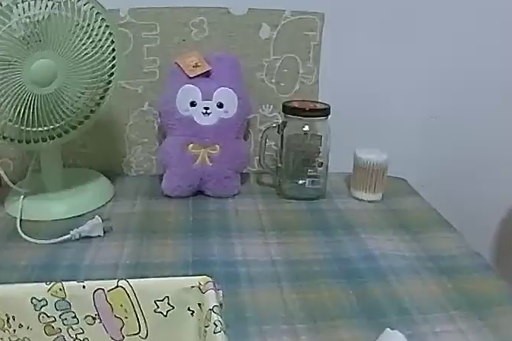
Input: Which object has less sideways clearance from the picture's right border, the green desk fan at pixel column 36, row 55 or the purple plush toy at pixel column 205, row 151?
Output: the purple plush toy
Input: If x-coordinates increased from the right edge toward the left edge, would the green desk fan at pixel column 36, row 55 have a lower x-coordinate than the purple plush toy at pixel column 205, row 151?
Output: no
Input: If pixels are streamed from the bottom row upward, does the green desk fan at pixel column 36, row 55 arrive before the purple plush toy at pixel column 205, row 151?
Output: no
